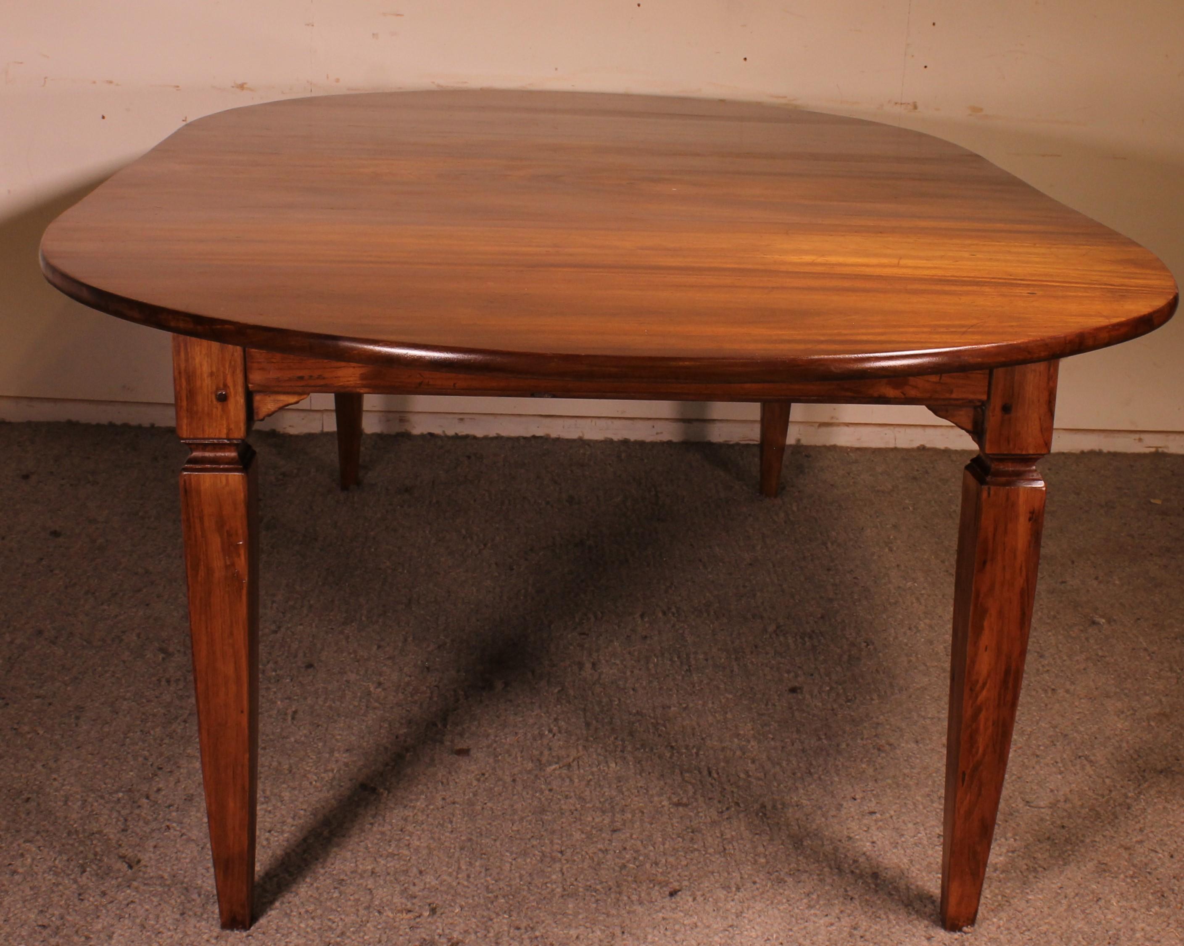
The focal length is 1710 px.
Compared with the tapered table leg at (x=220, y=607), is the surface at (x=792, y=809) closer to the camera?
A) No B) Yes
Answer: A
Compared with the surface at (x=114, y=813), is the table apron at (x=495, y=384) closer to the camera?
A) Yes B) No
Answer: A
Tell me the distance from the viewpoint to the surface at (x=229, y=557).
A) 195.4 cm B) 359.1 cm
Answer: A
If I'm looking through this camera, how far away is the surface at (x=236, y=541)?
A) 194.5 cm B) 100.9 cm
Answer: A
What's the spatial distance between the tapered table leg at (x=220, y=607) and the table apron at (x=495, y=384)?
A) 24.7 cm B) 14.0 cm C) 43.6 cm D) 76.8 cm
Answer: C
